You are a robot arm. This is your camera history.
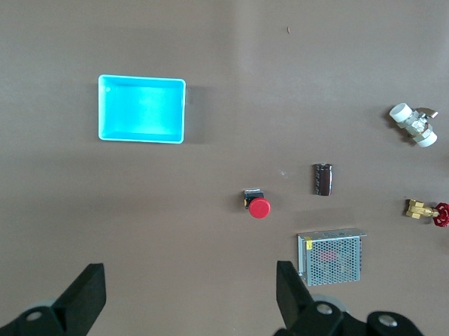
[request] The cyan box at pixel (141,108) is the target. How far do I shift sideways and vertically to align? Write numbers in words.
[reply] twelve centimetres to the left / twelve centimetres up
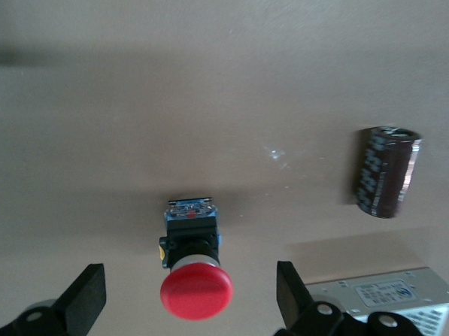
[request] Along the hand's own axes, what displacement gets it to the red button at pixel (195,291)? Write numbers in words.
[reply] zero centimetres to the right / one centimetre down / one centimetre back
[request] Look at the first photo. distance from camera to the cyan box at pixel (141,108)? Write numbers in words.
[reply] fifty-six centimetres
